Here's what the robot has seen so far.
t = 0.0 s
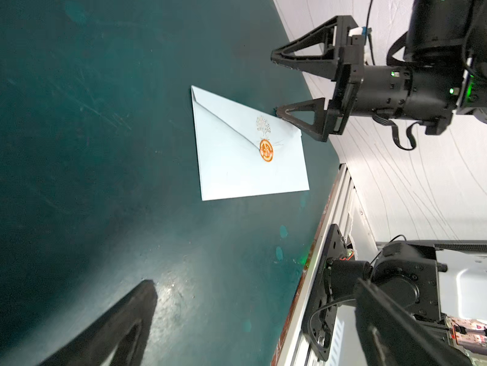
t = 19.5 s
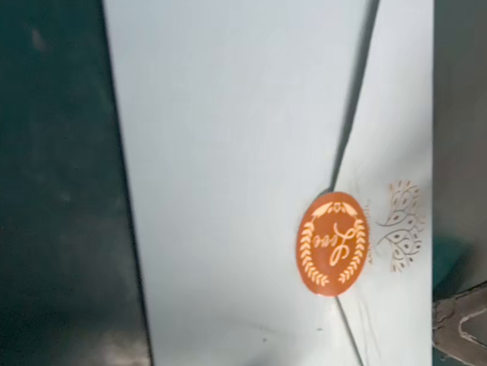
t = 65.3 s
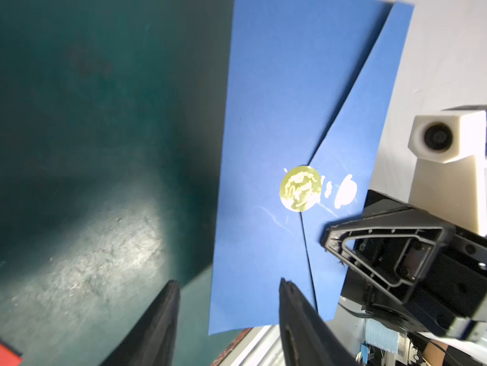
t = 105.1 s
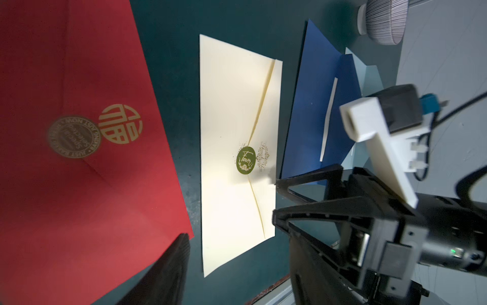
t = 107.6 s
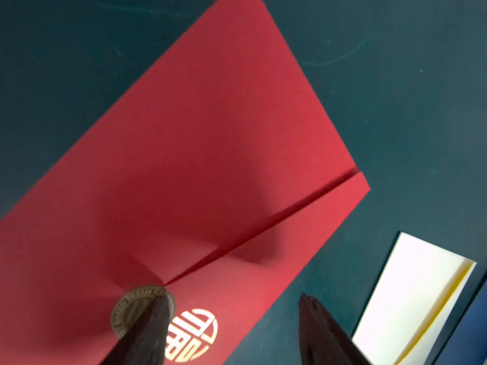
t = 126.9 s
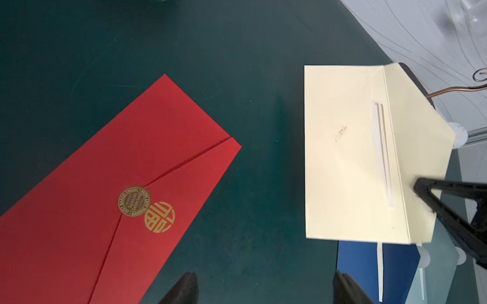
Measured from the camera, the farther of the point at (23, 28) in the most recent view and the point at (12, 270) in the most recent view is the point at (23, 28) in the most recent view.
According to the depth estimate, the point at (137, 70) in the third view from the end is 12.2 centimeters from the camera.
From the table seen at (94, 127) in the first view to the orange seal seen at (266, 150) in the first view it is 19.1 centimeters.
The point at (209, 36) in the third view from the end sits 15.1 centimeters from the camera.
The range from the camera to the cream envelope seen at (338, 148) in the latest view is 24.3 centimeters.
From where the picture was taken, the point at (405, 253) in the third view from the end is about 11.6 centimeters away.
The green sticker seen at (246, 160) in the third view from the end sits 19.6 centimeters from the camera.
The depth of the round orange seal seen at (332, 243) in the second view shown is 11.5 centimeters.
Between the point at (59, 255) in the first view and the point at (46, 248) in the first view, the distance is 0.7 centimeters.
